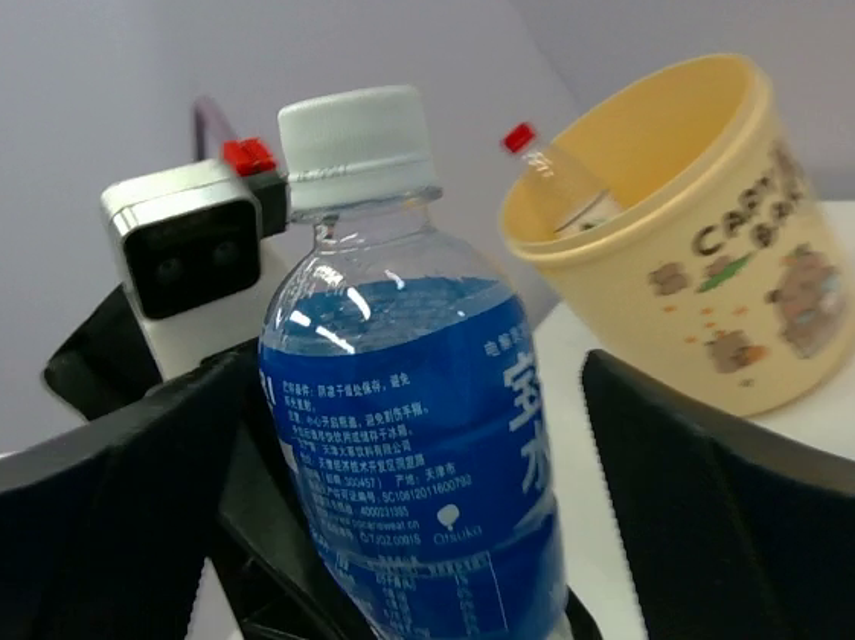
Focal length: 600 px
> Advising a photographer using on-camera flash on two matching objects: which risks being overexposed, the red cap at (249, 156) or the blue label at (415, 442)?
the blue label
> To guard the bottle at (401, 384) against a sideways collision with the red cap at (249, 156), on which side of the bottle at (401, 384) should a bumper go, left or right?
left
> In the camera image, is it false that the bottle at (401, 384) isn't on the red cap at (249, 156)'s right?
yes
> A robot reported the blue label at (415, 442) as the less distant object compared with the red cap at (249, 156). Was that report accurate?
yes
